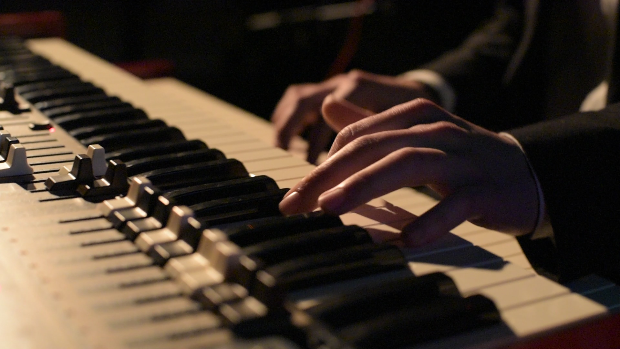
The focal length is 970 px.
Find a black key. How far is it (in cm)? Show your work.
Pixel: (326, 270)
Edge pixels: (250, 289), (400, 253)
Apparent size = √((400 - 250)² + (289 - 253)²) = 154 px
True size ≈ 7.7 cm
Distance = focal length · true size / apparent size = 970 · 7.7 / 154 = 48.5 cm
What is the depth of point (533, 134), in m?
0.638
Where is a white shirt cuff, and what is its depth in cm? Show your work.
Pixel: (542, 208)
Edge pixels: (510, 133), (547, 237)
Apparent size = √((547 - 510)² + (237 - 133)²) = 110 px
True size ≈ 6.9 cm
Distance = focal length · true size / apparent size = 970 · 6.9 / 110 = 60.8 cm
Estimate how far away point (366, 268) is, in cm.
49.1
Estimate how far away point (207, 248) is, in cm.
47.7
